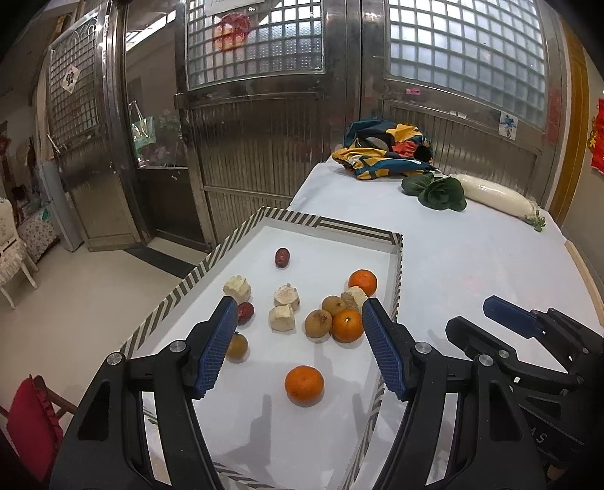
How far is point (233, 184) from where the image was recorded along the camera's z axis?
1.038 metres

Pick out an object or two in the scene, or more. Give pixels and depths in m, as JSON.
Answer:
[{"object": "white radish", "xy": [495, 194], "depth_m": 0.446}, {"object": "striped-rim tray", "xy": [328, 222], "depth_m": 0.346}]

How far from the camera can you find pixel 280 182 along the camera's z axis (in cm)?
94.8

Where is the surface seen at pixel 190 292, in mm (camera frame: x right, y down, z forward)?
(-128, 55, 250)

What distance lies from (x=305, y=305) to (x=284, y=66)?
2.681 ft

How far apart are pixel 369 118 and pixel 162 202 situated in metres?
1.498

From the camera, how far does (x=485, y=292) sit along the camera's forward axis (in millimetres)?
257

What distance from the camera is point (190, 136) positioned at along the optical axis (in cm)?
94.8

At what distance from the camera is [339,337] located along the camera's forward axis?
0.208 m

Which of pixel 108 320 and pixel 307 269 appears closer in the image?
pixel 307 269

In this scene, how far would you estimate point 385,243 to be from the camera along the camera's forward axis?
0.326 meters

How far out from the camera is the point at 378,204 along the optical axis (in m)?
0.461

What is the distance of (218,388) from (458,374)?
0.194m

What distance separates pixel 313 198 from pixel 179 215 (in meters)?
1.347

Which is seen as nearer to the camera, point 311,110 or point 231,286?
point 231,286

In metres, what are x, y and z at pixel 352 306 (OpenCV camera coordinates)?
(0.056, 0.062, 0.231)

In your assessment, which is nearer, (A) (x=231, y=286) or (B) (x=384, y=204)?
(A) (x=231, y=286)

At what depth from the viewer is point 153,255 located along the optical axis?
155.7 centimetres
